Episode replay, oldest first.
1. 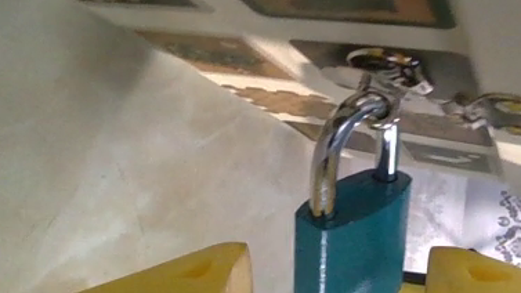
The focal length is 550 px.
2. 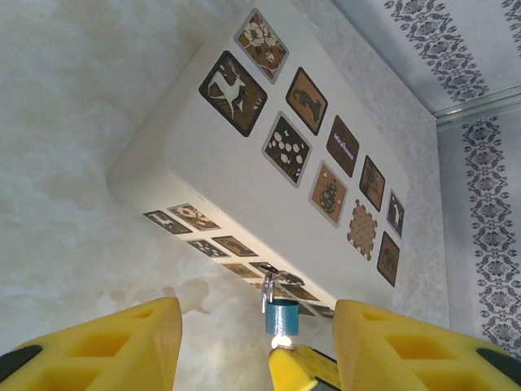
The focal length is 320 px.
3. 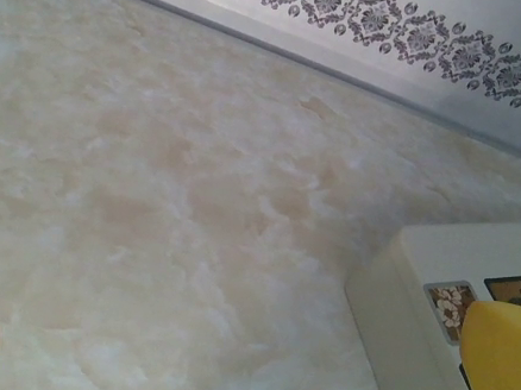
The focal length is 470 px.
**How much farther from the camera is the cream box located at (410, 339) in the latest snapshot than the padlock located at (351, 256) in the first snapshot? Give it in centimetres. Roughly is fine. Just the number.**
21

